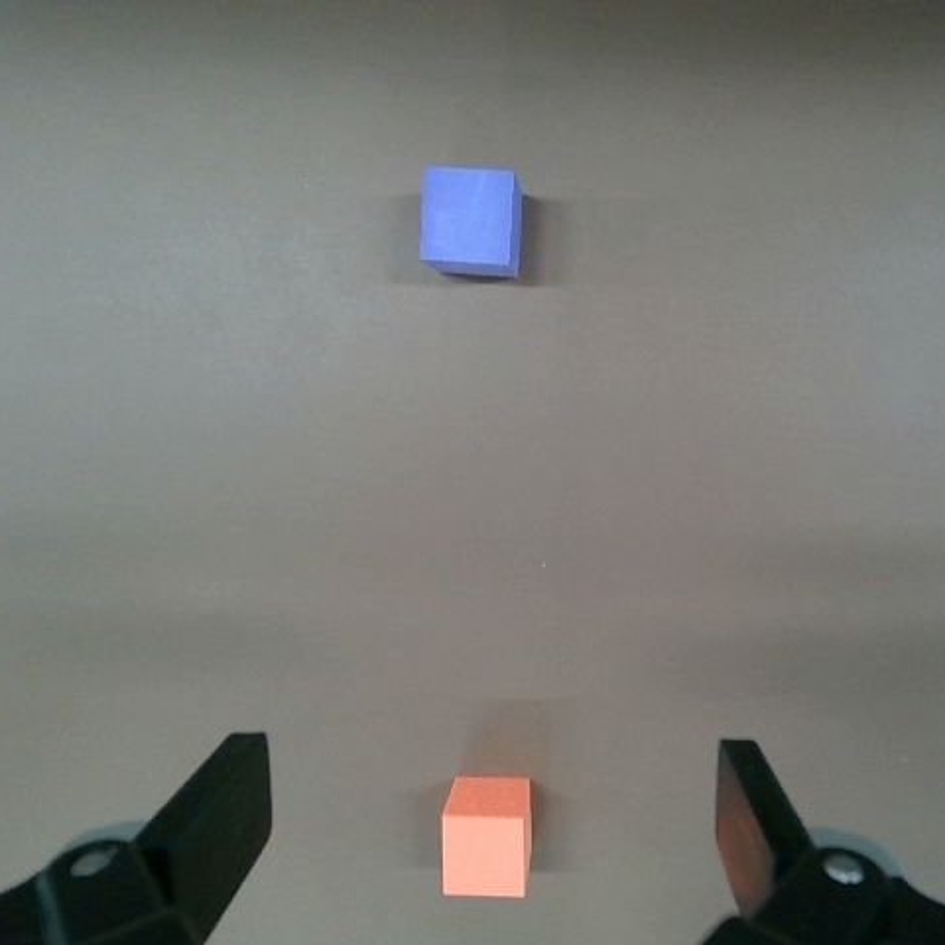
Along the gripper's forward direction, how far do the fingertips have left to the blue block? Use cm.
35.6 cm.
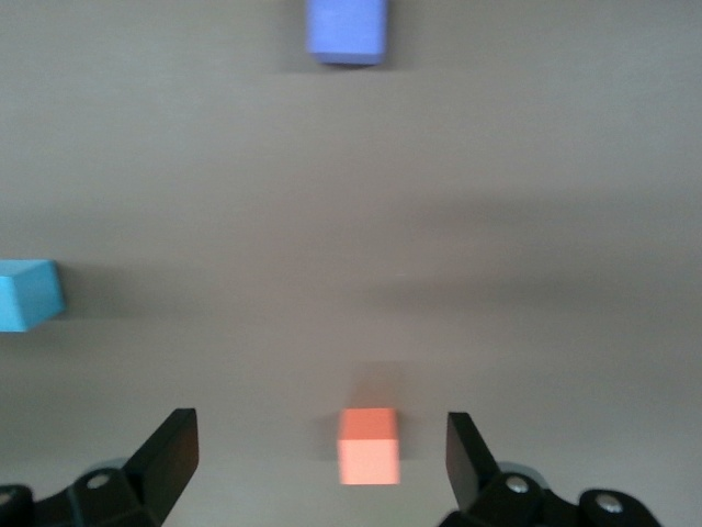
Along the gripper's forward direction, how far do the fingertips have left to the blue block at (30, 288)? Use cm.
28.6 cm.
